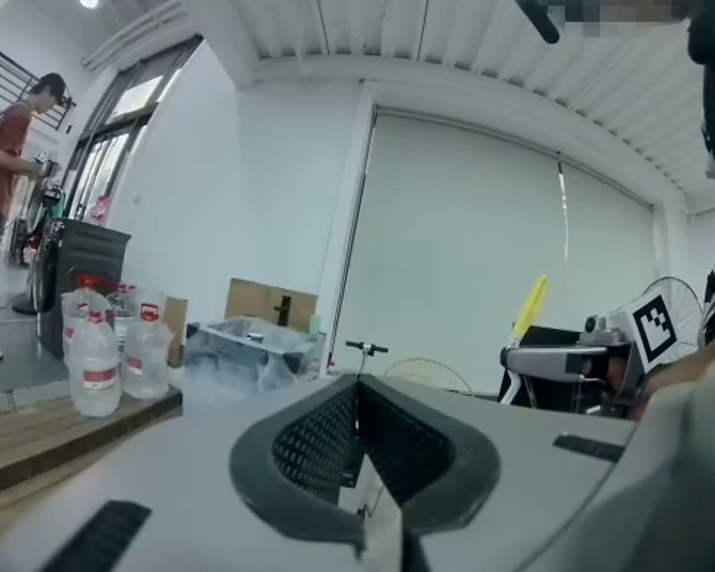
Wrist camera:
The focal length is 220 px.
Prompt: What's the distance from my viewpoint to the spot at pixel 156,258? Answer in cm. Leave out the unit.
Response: 138.4

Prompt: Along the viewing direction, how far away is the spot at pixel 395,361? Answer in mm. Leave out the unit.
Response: 1481

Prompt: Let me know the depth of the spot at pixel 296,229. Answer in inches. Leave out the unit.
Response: 52.7

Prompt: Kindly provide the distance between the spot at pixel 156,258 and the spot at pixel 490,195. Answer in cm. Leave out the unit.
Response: 268.1

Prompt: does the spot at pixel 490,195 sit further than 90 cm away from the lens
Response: Yes.

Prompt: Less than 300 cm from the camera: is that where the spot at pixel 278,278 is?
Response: Yes.

